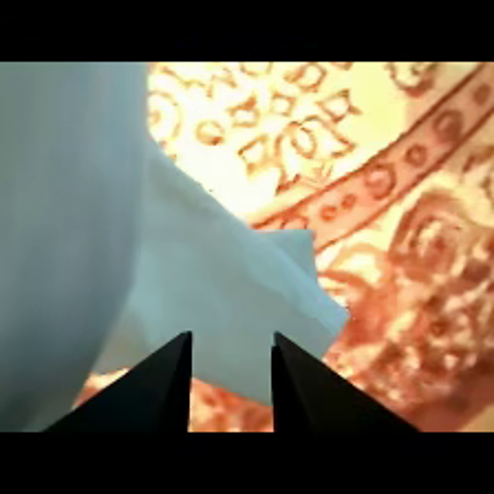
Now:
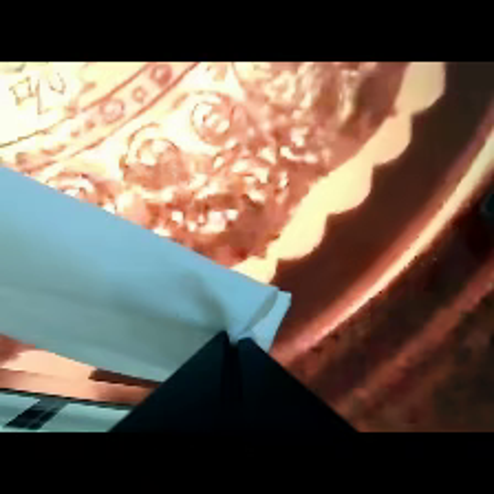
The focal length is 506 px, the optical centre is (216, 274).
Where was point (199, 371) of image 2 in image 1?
on the gripper
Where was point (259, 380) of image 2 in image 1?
on the gripper
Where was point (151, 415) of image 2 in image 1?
on the gripper
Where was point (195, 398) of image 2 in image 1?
on the gripper
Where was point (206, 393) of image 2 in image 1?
on the gripper
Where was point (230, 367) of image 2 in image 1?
on the gripper
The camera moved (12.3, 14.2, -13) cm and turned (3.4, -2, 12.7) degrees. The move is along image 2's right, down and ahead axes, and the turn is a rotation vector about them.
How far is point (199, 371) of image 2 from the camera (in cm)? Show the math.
Match in image 1: it moves with the camera, so can't triangulate
Estimated depth ≈ 13.3 cm
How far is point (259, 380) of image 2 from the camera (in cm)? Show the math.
Match in image 1: it moves with the camera, so can't triangulate
Estimated depth ≈ 12.8 cm
